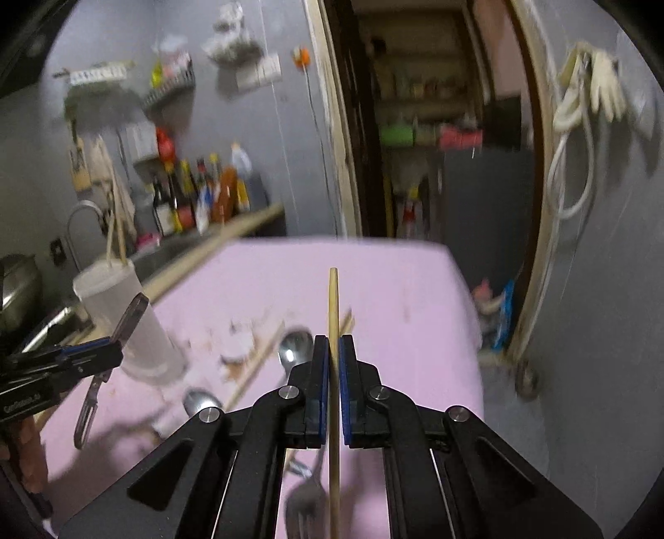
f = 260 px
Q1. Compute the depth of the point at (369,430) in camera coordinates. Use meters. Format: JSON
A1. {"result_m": 0.064}

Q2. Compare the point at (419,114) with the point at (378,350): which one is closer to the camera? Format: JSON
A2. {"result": "point at (378,350)"}

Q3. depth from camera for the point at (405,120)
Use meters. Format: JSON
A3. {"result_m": 1.627}

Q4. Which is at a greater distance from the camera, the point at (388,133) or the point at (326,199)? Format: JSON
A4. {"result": "point at (388,133)"}

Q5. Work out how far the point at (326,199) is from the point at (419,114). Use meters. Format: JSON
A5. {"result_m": 1.410}

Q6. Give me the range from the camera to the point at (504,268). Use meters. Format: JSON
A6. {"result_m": 1.066}

